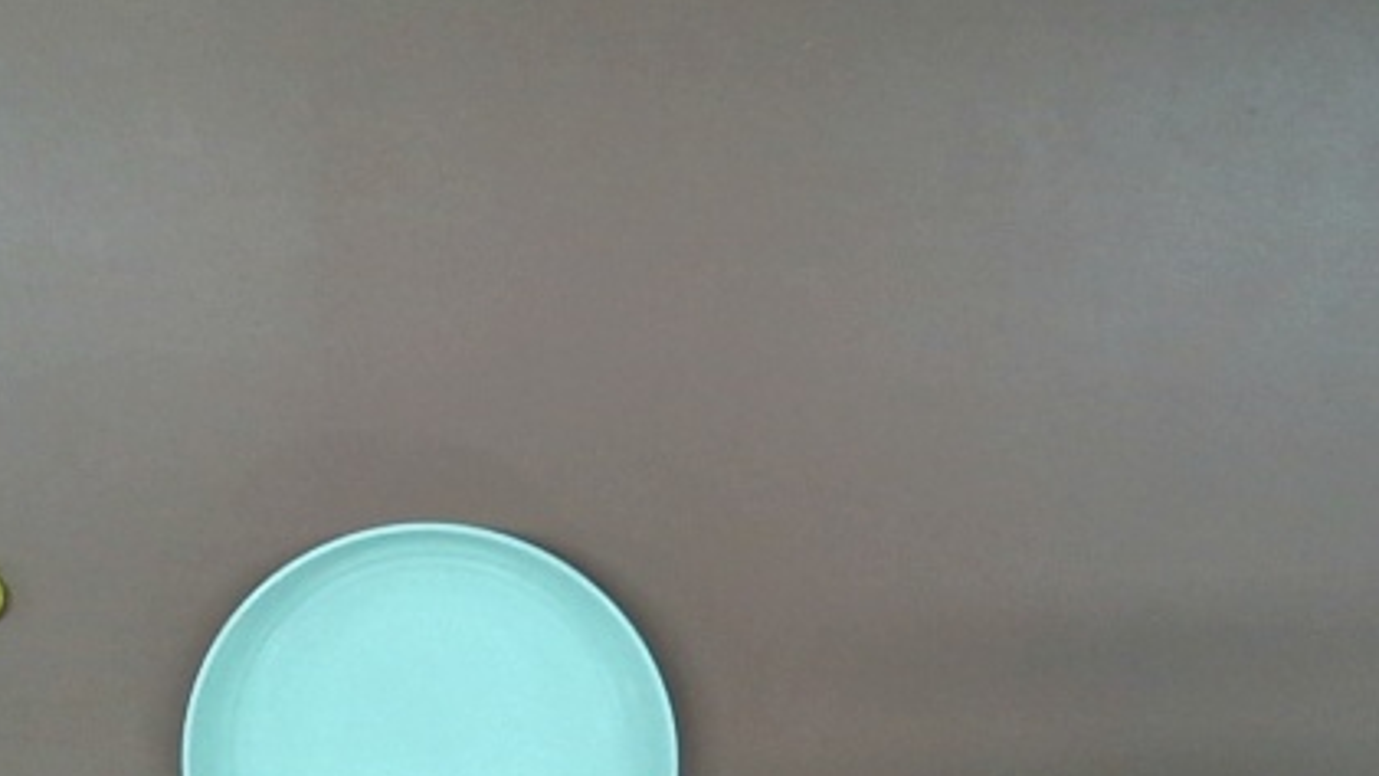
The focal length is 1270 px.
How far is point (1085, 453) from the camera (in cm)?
51.8
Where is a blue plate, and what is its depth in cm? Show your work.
Pixel: (430, 721)
Opposite edges: (185, 762), (676, 762)
Span in the image = 676 − 185 = 491 px
Physical span ≈ 19.7 cm
Distance from the camera = focal length × physical span / span in the image = 1270 × 19.7 / 491 = 51.0 cm
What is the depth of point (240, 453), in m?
0.520
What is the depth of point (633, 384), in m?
0.516
